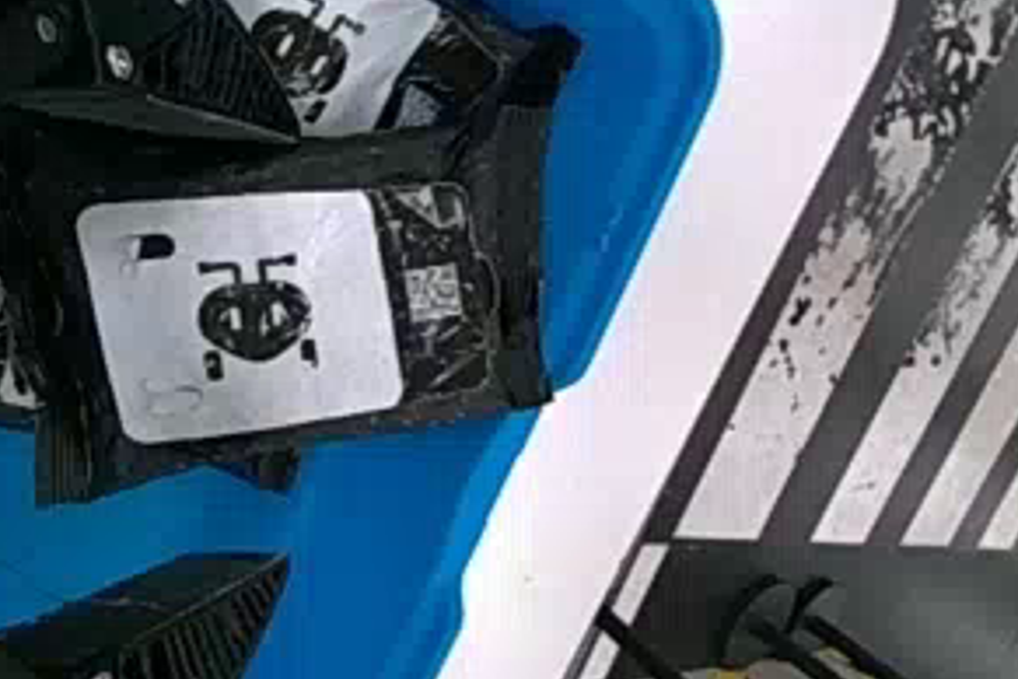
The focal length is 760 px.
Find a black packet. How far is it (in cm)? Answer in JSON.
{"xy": [64, 173], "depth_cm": 16.5}
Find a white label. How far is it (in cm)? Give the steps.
Position in the image: (236, 281)
Opposite edges: (98, 332), (385, 284)
Span in pixels = √((385 − 98)² + (332 − 284)²) = 291 px
Actual span ≈ 6.4 cm
Depth = focal length × actual span ÷ span in pixels = 760 × 6.4 ÷ 291 = 16.7 cm
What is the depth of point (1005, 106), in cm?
203.5
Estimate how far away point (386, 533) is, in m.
0.261
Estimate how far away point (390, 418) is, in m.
0.203
